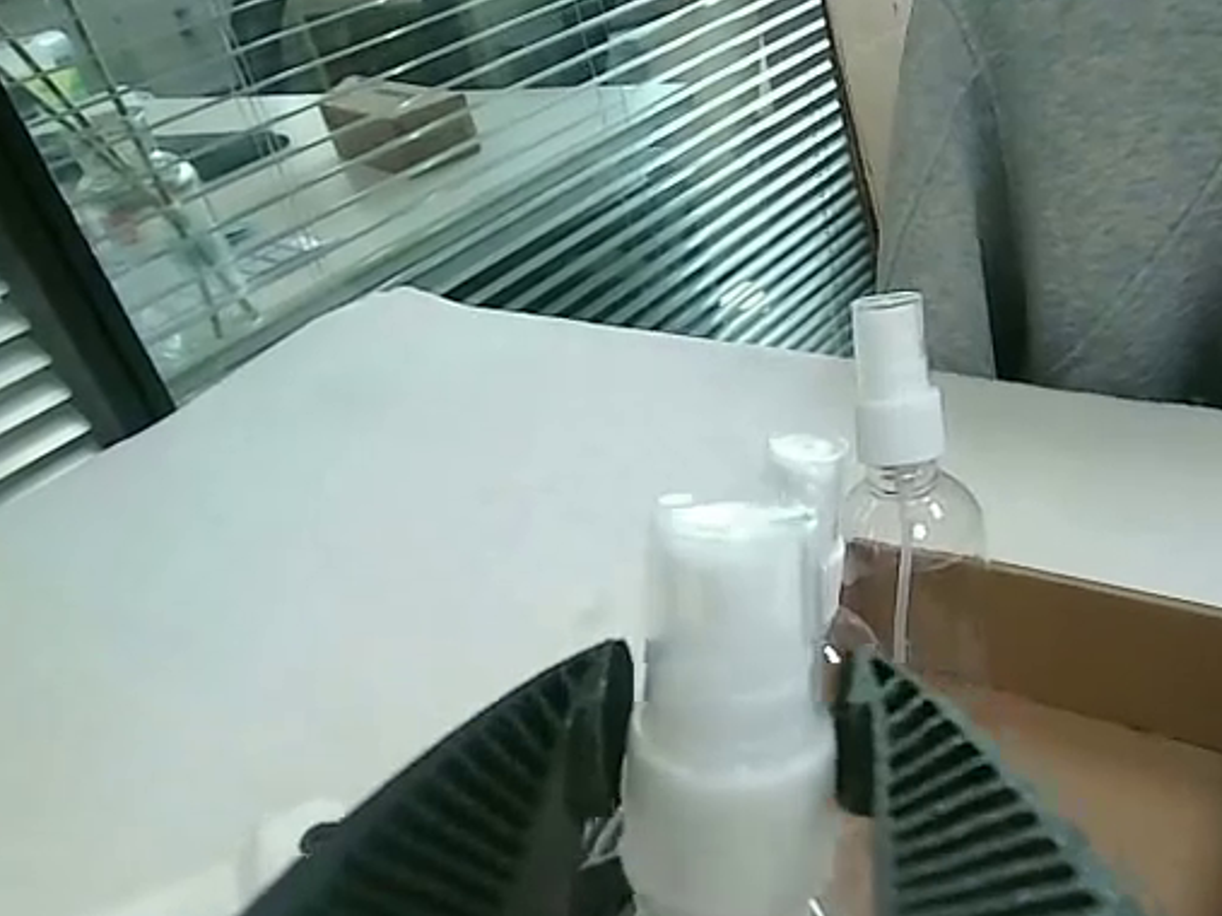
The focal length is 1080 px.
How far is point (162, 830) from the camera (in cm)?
37.5
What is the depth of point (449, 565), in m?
0.477
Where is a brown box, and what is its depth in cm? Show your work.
Position in the image: (389, 124)
Opposite edges: (396, 172), (403, 86)
Apparent span = √((403 - 396)² + (172 - 86)²) = 86 px
True span ≈ 6.4 cm
Depth = focal length × true span / apparent span = 1080 × 6.4 / 86 = 80.4 cm
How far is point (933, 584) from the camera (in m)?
0.297
